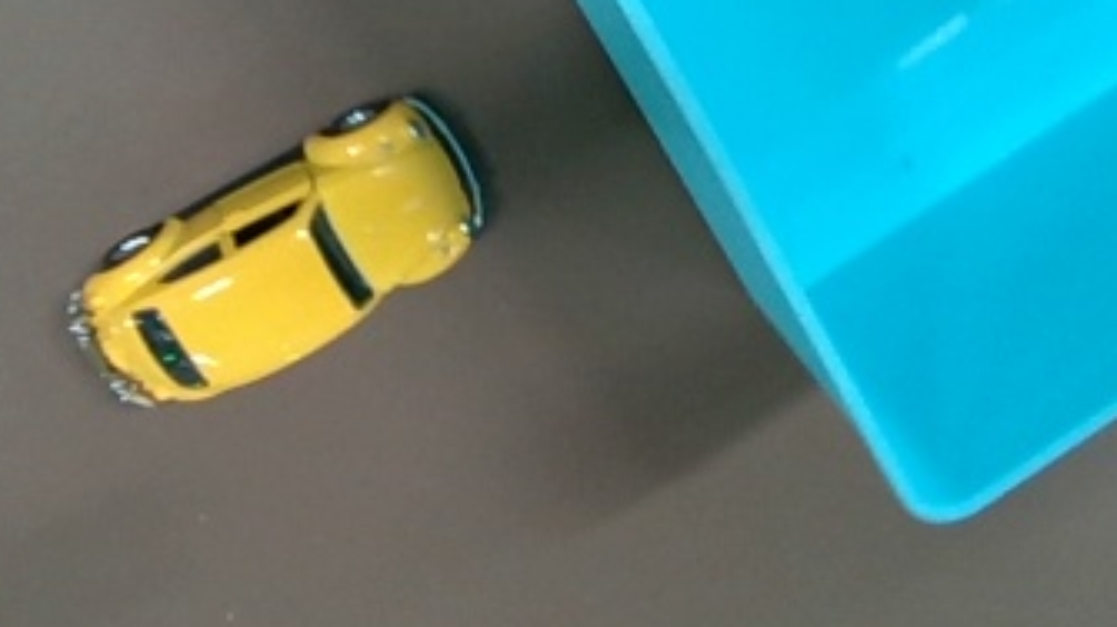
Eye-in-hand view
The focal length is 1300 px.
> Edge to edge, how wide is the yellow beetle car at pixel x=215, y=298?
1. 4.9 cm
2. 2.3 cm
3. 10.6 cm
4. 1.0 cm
1
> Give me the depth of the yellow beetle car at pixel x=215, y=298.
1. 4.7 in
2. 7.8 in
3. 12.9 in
3
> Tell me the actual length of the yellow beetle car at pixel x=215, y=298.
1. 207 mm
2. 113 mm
2
